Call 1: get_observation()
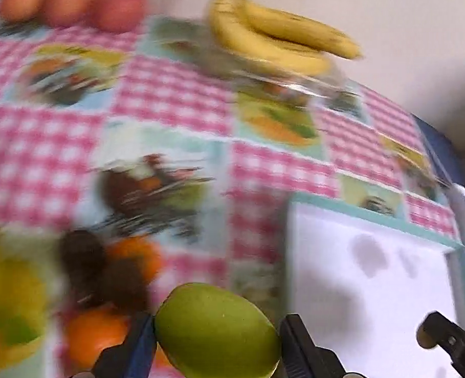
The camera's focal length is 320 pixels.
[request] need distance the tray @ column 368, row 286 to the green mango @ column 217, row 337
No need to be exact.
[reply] 24 cm.
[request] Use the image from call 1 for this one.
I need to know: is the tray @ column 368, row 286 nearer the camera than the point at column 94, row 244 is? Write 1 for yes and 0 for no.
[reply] 0
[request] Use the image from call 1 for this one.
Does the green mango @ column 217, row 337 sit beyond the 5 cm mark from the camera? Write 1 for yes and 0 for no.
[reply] 1
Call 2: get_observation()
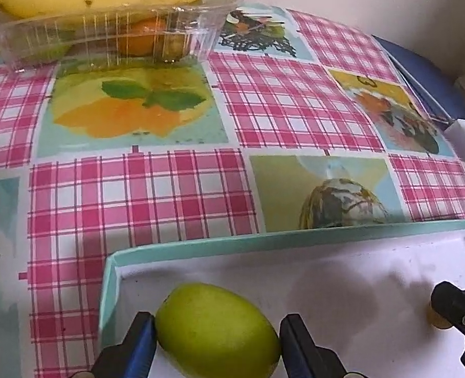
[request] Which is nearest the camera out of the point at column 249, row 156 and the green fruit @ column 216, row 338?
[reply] The green fruit @ column 216, row 338.
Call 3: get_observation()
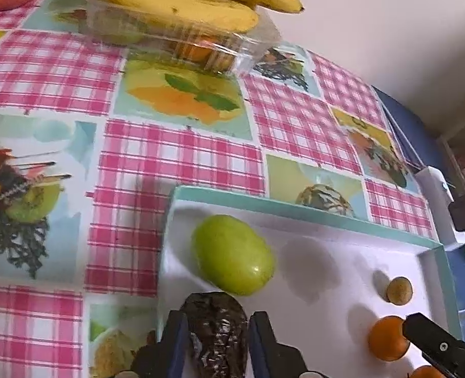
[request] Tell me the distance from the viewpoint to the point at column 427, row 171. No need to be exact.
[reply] 38 cm.
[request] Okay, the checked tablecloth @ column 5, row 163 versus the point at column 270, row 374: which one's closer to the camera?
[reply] The point at column 270, row 374.
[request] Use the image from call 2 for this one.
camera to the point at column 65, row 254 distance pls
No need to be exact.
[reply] 13 cm.
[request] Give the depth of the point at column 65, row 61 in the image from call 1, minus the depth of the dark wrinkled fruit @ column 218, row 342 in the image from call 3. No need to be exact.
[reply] 16 cm.
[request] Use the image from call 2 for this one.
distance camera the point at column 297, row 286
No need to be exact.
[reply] 15 cm.
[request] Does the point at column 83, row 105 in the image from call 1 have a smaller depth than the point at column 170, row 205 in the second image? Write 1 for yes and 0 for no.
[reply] 0
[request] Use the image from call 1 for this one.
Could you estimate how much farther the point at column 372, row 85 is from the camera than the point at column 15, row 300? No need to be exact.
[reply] 35 cm.
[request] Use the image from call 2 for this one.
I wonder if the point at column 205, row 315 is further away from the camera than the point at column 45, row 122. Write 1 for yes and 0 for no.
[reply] 0
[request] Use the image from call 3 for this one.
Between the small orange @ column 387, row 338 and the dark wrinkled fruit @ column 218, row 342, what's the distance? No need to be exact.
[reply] 14 cm.
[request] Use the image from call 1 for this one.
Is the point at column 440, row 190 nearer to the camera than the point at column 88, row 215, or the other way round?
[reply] The point at column 88, row 215.
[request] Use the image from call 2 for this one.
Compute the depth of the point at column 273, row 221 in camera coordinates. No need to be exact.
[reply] 17 cm.
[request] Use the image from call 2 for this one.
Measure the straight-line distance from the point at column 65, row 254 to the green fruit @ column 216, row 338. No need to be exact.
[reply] 9 cm.
